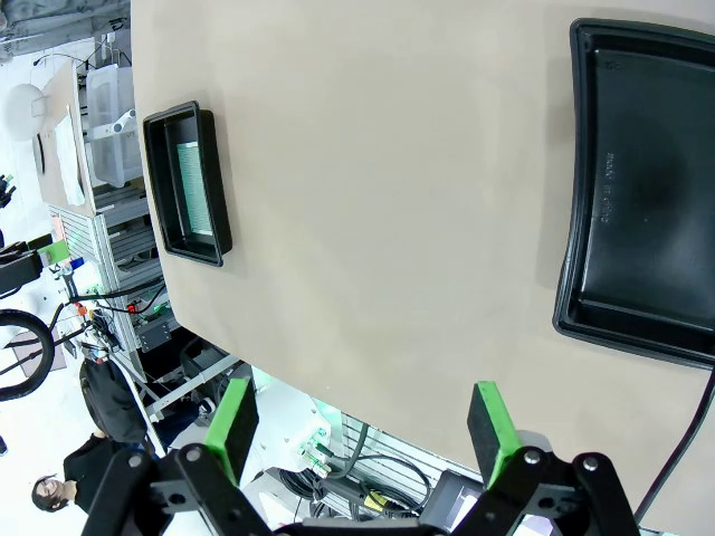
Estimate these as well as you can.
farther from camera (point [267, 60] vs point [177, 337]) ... point [177, 337]
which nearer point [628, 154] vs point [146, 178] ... point [628, 154]
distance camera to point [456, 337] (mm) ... 320
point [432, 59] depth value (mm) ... 245
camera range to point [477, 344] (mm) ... 309
